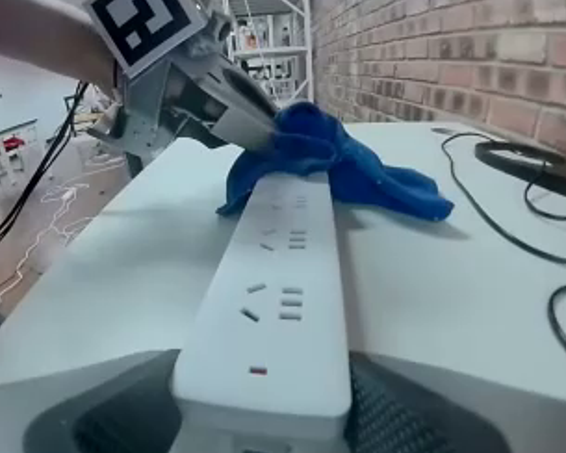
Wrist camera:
(1) When you look at this picture and think about how far things are from the camera, which would you say is nearer, the spot at (407, 151) or the spot at (99, 322)? Reply in plain English.
Solution: The spot at (99, 322), by the look of it.
(2) I'm trying to figure out if the spot at (229, 26) or the spot at (264, 286) is closer to the camera. Which? Reply in plain English.
Solution: Closer: the spot at (264, 286)
(3) depth from camera for the spot at (392, 64)
Reply in plain English.
Solution: The spot at (392, 64) sits about 31.6in away.
(4) what depth is the spot at (509, 277) at
Reply in plain English.
Solution: I'd estimate 5.9in.
(5) Estimate the real-world distance between the spot at (318, 450) and the spot at (229, 26). Reply in plain English.
Solution: They're about 10.9in apart.
